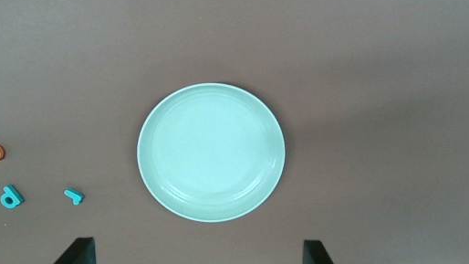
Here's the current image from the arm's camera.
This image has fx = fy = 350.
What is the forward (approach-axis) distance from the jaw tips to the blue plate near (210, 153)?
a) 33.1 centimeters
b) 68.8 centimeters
a

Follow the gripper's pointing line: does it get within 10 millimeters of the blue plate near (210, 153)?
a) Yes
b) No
b

